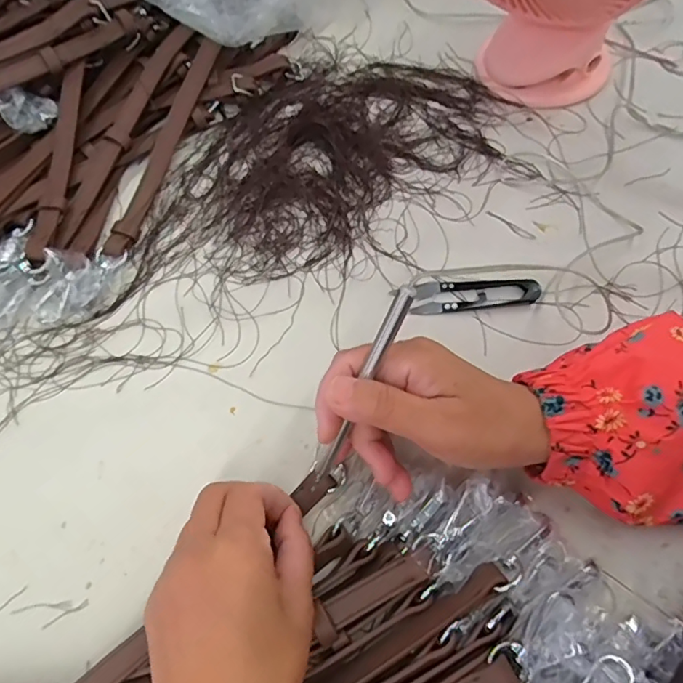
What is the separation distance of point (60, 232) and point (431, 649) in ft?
1.194

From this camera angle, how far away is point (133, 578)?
0.302m

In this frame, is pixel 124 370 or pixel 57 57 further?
pixel 57 57

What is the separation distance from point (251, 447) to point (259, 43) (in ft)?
1.161

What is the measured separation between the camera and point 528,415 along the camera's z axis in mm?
274

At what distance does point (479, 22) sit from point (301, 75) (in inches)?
6.90

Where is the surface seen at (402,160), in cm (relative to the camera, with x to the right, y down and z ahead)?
(4.9, -14.6, 41.5)

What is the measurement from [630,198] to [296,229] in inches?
10.12

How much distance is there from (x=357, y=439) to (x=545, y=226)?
0.231 m

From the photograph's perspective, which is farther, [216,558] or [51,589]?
[51,589]

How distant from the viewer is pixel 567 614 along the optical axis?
25.6 centimetres

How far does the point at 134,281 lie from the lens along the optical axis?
377 mm

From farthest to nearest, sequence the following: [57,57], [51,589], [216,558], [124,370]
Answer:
1. [57,57]
2. [124,370]
3. [51,589]
4. [216,558]

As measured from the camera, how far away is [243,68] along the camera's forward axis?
431mm

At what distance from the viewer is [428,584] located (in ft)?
0.925

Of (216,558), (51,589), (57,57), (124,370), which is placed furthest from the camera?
(57,57)

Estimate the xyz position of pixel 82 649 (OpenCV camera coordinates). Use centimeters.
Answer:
(-14.3, 17.0, 28.6)

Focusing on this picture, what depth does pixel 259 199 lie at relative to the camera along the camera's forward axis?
39.8cm

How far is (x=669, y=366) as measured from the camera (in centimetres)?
26.6

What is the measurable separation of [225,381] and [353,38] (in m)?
0.330

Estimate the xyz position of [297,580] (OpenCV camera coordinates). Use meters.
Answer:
(-0.022, 0.122, 0.264)

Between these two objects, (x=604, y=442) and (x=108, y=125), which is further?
(x=108, y=125)

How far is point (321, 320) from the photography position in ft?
1.204
